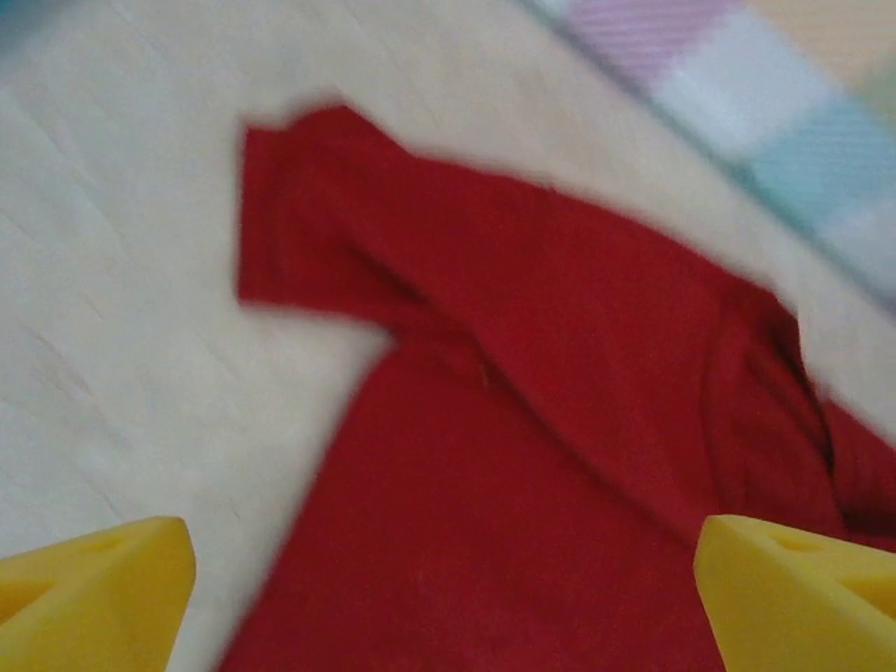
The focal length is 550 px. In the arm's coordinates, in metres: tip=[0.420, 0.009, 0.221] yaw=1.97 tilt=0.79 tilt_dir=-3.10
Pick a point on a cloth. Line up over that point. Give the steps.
Cloth: at (532, 462)
Going straight down, the gripper lands at: (311, 512)
Error right in the image ≈ 0.119 m
Error up in the image ≈ 0.025 m
Image right, in the arm's axes = (cos(yaw), sin(yaw)) = (cos(1.97), sin(1.97)) = (-0.389, 0.921)
Image up, in the arm's axes = (-sin(yaw), cos(yaw)) = (-0.921, -0.389)
Move = error right × image right + error up × image up = 0.119 × (-0.389, 0.921) + 0.025 × (-0.921, -0.389) = (-0.069, 0.100) m
Goal = tip + move = (0.420, 0.009) + (-0.069, 0.100) = (0.351, 0.109) m
Distance to move = √((-0.069)² + 0.100²) = 0.121 m
Lined up to begin with (within 0.02 m)? 0.121 ≥ 0.02, so no
